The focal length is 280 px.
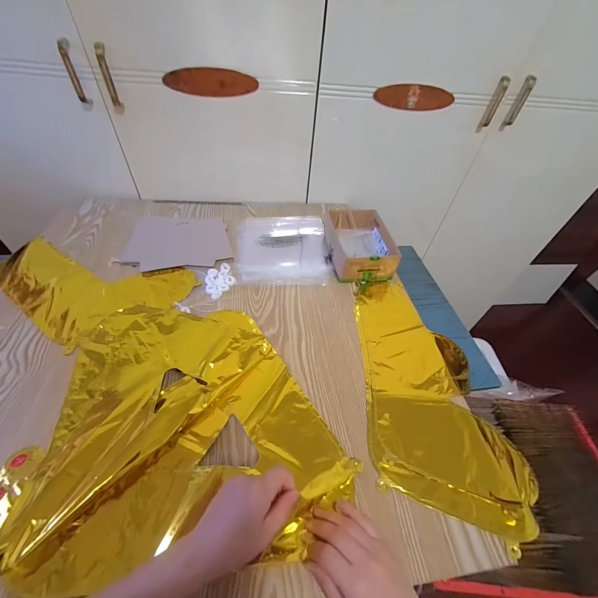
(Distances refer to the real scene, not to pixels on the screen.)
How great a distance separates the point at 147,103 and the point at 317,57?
390 mm

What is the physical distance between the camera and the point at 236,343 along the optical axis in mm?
465

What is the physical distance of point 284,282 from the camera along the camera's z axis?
602 mm

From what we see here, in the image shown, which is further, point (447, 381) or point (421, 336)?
point (421, 336)

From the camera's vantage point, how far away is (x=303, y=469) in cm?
36.8

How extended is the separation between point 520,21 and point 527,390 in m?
0.892

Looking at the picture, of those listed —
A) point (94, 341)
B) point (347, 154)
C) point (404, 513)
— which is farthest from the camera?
point (347, 154)

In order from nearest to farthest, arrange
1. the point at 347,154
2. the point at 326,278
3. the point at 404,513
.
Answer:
the point at 404,513 → the point at 326,278 → the point at 347,154

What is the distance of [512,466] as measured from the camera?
1.259ft

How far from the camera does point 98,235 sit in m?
0.664

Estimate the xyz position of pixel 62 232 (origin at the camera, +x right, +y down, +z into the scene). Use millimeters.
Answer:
(-546, -154, 646)

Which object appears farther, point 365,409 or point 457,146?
point 457,146

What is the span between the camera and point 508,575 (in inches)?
19.63

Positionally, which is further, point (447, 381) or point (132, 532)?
point (447, 381)

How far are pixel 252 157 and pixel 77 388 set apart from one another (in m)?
0.644

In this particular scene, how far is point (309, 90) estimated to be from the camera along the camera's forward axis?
64.7cm

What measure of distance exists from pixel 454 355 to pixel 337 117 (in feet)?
2.008

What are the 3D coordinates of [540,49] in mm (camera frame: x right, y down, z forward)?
(541, -559, 627)

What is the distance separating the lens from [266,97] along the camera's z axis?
64.3cm

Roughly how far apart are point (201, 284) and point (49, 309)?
274 millimetres

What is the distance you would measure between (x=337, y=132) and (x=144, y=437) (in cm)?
76.3

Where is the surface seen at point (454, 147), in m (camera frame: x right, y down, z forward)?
(0.430, -0.419, 0.772)

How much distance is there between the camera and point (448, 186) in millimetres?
853
